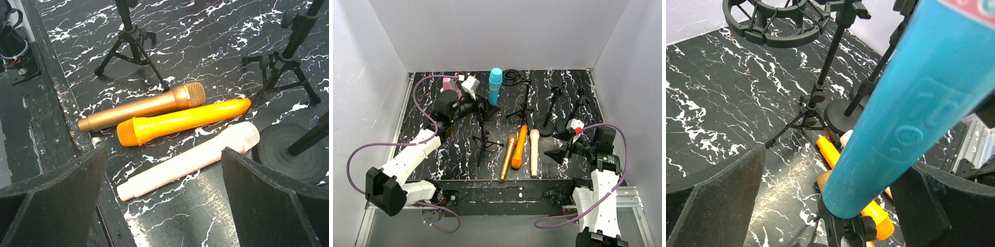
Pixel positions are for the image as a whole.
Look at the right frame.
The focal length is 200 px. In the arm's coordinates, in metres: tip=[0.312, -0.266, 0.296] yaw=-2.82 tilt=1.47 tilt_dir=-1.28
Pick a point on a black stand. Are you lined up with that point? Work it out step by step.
Black stand: at (841, 228)
Going straight down, the gripper lands at: (781, 215)
Error right in the picture ≈ 0.019 m
Error up in the picture ≈ -0.051 m
Picture right, in the arm's axes = (cos(yaw), sin(yaw)) = (cos(-2.82), sin(-2.82)) = (-0.949, -0.316)
Picture up, in the arm's axes = (-sin(yaw), cos(yaw)) = (0.316, -0.949)
Move = error right × picture right + error up × picture up = 0.019 × (-0.949, -0.316) + (-0.051) × (0.316, -0.949) = (-0.034, 0.042) m
Goal = tip + move = (0.312, -0.266) + (-0.034, 0.042) = (0.278, -0.224) m
Length of the move = √((-0.034)² + 0.042²) = 0.054 m
Lined up (within 0.02 m)? 0.054 ≥ 0.02, so no
